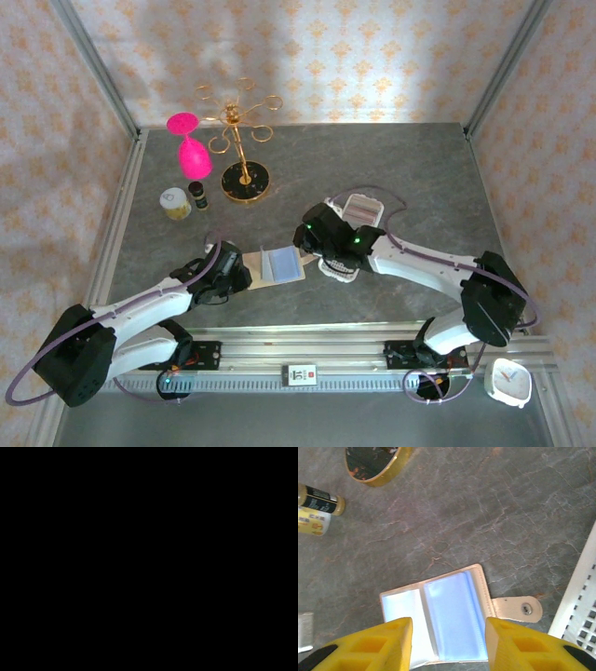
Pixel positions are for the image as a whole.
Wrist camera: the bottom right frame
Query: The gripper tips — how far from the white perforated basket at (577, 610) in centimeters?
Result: 13.1
